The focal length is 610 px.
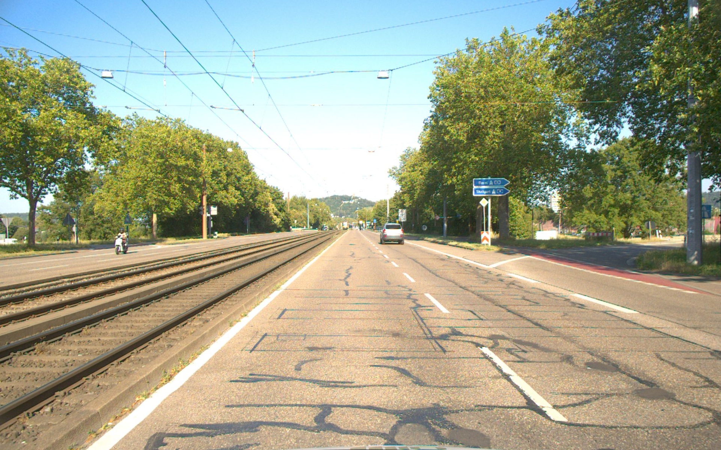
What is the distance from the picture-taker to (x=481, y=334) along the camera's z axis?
28.3ft

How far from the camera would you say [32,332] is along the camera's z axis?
30.8 feet

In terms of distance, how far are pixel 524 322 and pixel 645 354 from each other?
2532 millimetres

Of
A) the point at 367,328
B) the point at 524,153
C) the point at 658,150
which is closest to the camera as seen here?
the point at 367,328

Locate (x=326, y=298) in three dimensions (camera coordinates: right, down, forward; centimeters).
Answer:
(-84, 154, 1270)

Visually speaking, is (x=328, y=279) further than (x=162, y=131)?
No

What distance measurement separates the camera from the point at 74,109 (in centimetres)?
4497

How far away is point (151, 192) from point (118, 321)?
200 feet

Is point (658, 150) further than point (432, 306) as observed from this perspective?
Yes

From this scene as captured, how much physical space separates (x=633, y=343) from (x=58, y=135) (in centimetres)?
4126

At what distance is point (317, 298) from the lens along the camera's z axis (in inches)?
500

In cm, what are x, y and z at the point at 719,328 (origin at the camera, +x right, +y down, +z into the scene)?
(546, 159, 939)

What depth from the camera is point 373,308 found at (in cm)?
1133

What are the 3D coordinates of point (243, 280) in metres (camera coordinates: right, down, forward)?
(-3.86, 1.77, 19.03)

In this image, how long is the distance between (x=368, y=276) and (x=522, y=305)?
7.02 m

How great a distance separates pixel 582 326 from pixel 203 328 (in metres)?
5.92

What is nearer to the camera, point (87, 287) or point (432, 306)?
point (432, 306)

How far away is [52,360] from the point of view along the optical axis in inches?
306

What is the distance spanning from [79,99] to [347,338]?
4458 centimetres

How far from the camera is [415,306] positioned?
11.6 m

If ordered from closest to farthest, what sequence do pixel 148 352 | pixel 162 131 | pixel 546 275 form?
pixel 148 352, pixel 546 275, pixel 162 131

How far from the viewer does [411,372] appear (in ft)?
21.3

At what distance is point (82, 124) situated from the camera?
41.2m
